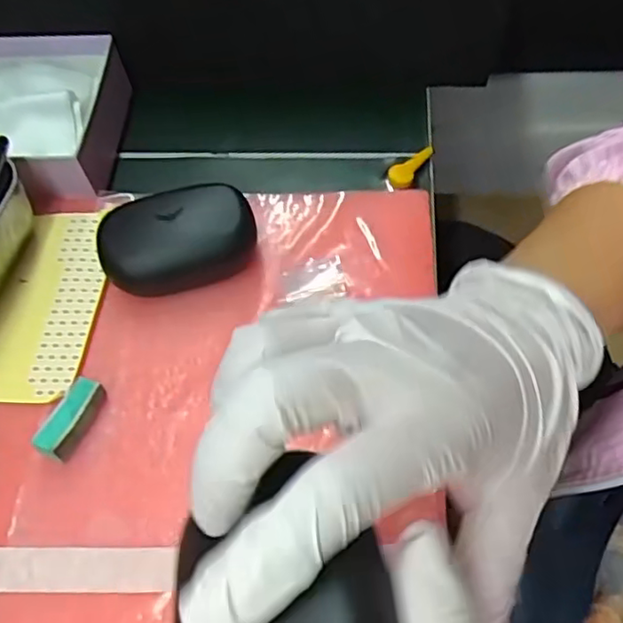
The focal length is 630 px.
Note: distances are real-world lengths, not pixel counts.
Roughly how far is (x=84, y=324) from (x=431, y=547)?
25.4 cm

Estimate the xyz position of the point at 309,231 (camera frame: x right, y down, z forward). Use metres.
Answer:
(-0.001, -0.048, 0.379)

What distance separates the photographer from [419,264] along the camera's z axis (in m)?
0.365

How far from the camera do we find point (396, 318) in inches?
7.41

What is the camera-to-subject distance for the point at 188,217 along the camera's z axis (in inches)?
13.67

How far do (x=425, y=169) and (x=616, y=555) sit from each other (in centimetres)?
24.9

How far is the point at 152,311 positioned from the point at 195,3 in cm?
19.8

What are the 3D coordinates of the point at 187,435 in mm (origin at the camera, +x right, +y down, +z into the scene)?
(-62, 62, 316)

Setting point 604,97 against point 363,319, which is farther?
point 604,97

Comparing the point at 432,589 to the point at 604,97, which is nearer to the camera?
the point at 432,589

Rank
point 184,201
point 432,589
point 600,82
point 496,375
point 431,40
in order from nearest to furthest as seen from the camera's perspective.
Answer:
point 432,589 < point 496,375 < point 184,201 < point 431,40 < point 600,82

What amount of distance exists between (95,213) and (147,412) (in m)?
0.135

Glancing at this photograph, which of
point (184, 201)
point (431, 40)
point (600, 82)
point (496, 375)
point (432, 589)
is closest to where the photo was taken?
point (432, 589)

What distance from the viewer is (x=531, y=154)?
93.6 centimetres

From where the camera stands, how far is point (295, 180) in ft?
1.428

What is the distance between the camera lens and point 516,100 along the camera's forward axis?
846mm

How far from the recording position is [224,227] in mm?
350

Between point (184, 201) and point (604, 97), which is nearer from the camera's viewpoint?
point (184, 201)

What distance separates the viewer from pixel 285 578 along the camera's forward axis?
140 millimetres

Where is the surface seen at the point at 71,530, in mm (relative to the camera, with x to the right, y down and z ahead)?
(-113, 103, 298)

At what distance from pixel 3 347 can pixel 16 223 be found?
0.069 meters

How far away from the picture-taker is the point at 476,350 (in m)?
0.188

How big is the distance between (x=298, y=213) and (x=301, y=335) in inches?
8.72
